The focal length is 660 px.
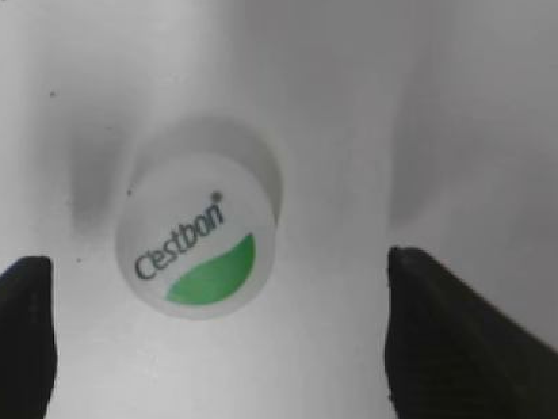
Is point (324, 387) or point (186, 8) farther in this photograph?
point (324, 387)

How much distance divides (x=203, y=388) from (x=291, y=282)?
0.105 feet

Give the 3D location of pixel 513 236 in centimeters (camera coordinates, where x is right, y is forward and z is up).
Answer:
(4.6, 13.5, -0.5)

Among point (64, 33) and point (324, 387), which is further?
point (324, 387)

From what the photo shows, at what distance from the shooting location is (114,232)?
132 mm

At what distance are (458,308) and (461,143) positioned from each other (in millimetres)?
40

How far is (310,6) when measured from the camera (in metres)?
0.117

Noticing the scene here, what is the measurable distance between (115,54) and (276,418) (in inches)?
3.38

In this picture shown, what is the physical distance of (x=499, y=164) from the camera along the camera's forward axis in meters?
0.129

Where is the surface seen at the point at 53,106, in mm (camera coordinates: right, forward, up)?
(-43, 122, 19)

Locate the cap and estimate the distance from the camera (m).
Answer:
(198, 235), 0.117 m

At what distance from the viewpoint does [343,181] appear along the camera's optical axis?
12.9cm

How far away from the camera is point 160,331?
0.142 metres

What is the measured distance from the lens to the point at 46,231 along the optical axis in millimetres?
132

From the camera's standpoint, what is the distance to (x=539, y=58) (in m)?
0.122

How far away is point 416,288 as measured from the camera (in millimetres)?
106

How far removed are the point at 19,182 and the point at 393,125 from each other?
2.88 inches
